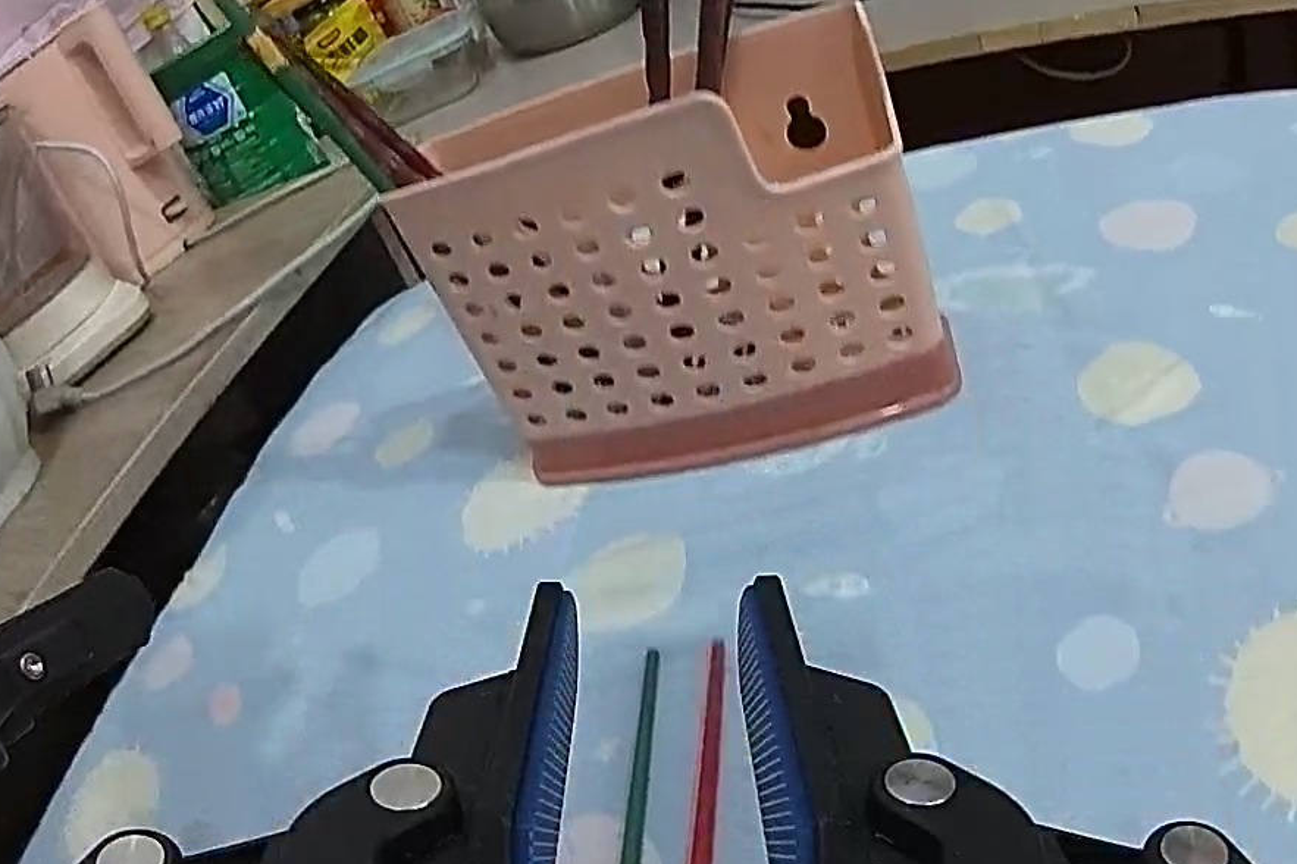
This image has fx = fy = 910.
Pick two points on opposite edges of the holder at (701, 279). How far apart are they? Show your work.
Physical size ≈ 16.1 cm
Opposite edges: (614, 73), (731, 458)
Size in pixels = √((731 - 614)² + (458 - 73)²) = 402 px
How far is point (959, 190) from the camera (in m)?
0.47
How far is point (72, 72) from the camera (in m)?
0.64
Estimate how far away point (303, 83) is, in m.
0.31
